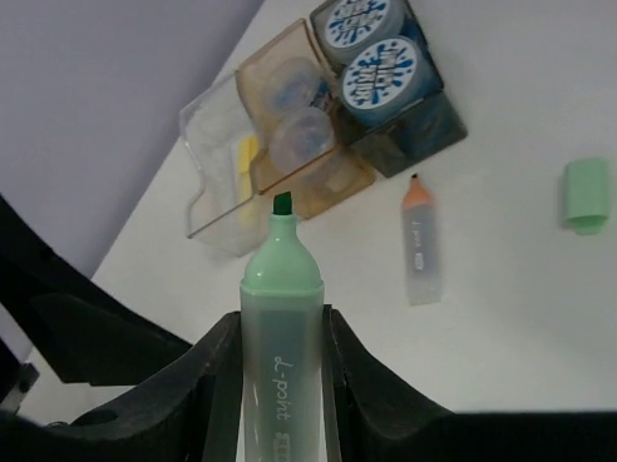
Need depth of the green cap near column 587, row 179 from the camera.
Approximately 298 mm.
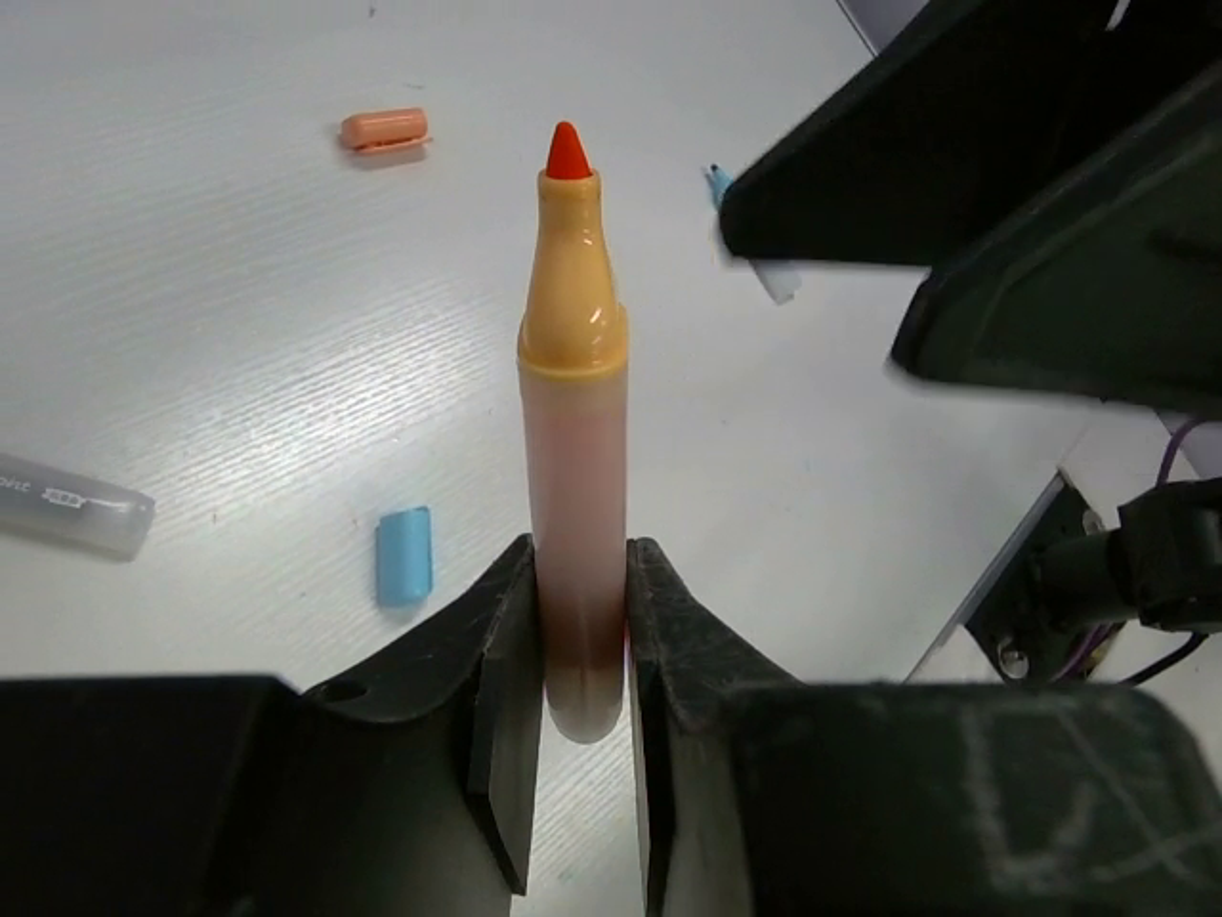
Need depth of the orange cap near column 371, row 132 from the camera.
Approximately 377 mm.
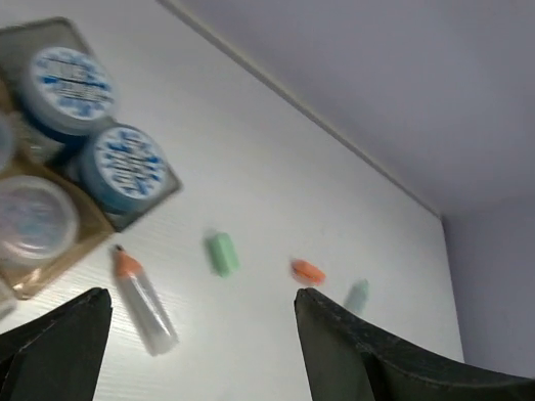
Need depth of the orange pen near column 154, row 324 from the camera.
Approximately 348 mm.
